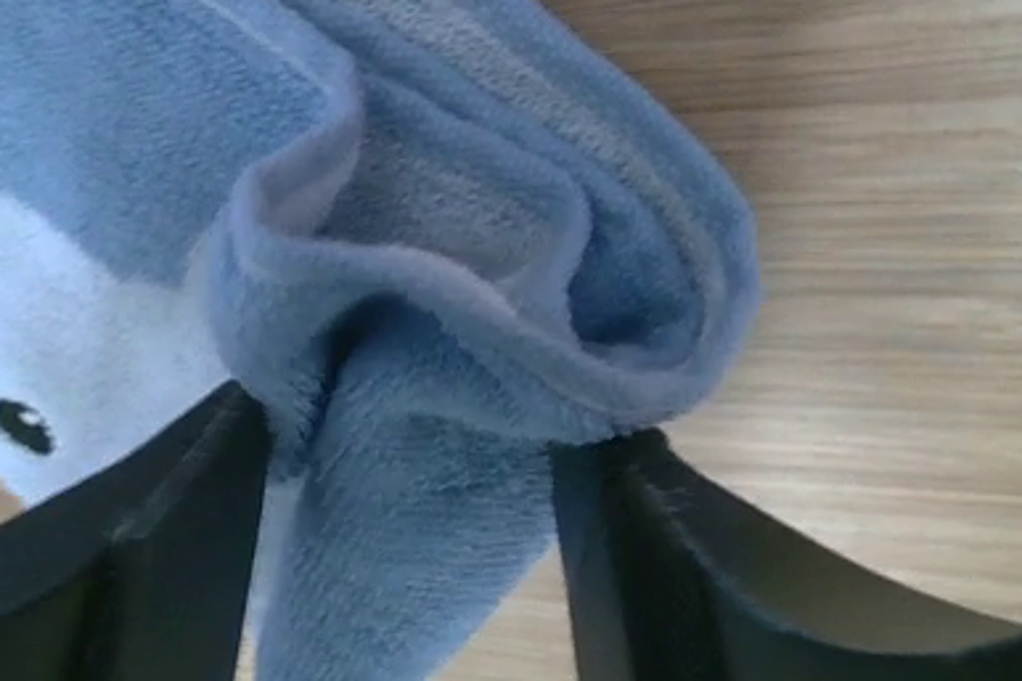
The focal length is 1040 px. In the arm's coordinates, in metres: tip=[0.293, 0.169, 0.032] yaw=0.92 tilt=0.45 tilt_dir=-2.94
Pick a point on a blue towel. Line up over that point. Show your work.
Blue towel: at (11, 78)
Where the gripper would land: (405, 407)
Gap right in the image ≈ -0.062 m
Gap up in the image ≈ 0.040 m
Image right, in the arm's axes = (cos(yaw), sin(yaw)) = (cos(0.92), sin(0.92)) = (0.606, 0.796)
Image up, in the arm's axes = (-sin(yaw), cos(yaw)) = (-0.796, 0.606)
Move = gap right * image right + gap up * image up = -0.062 * (0.606, 0.796) + 0.040 * (-0.796, 0.606) = (-0.069, -0.025) m
Goal = tip + move = (0.293, 0.169) + (-0.069, -0.025) = (0.224, 0.144) m
Length of the move = sqrt((-0.069)^2 + (-0.025)^2) = 0.073 m
Lined up already (within 0.02 m)? 0.073 >= 0.02, so no
